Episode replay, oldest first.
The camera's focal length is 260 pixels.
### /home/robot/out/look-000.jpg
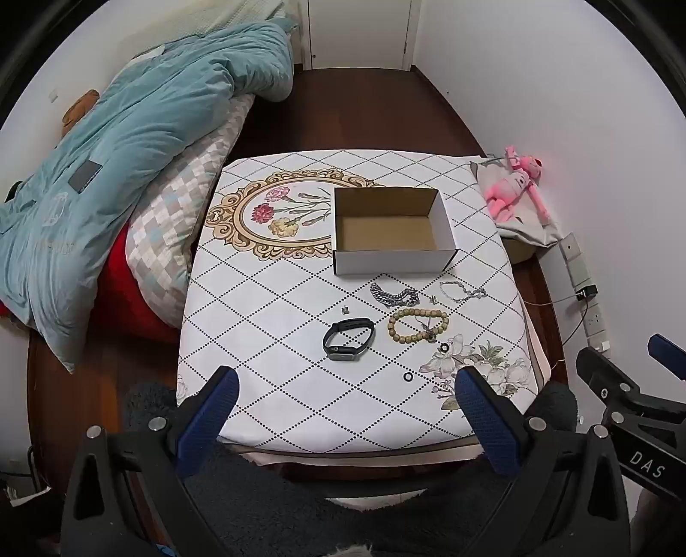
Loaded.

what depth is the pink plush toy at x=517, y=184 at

From the viewpoint of this photo, the pink plush toy at x=517, y=184 is 74.3 cm away.

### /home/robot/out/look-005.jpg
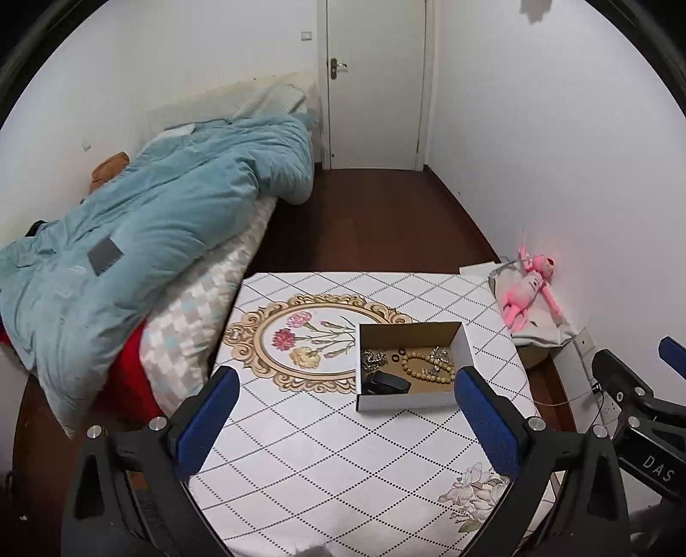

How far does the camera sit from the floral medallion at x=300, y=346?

From where the picture was taken, the floral medallion at x=300, y=346 is about 44.9 cm away.

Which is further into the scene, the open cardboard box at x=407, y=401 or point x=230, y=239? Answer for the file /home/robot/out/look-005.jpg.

Out of the open cardboard box at x=407, y=401 and point x=230, y=239, the one further from the camera is point x=230, y=239.

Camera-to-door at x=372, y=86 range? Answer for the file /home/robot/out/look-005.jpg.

The depth at the door at x=372, y=86 is 163.4 cm.

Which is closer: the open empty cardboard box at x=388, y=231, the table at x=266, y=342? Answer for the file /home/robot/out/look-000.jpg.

Between the open empty cardboard box at x=388, y=231 and the table at x=266, y=342, the one that comes first in depth is the table.

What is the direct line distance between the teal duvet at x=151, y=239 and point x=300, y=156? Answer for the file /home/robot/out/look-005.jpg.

Straight-line distance, the teal duvet at x=151, y=239 to point x=300, y=156: 98.1 cm.

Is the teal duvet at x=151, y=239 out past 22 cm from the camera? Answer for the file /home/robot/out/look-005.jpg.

yes

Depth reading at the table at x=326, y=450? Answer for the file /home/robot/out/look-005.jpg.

Looking through the camera, the table at x=326, y=450 is about 32.5 cm away.

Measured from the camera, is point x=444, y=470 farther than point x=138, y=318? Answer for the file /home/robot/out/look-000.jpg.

no

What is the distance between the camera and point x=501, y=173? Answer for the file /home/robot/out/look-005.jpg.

Along the camera's viewing axis, point x=501, y=173 is 105.1 cm out.

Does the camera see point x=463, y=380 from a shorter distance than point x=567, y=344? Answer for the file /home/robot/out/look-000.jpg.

yes

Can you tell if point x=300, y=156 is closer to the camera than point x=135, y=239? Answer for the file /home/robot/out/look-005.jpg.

no

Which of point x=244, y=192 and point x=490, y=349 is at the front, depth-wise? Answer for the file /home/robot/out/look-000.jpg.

Of point x=244, y=192 and point x=490, y=349, the one in front from the camera's view is point x=490, y=349.

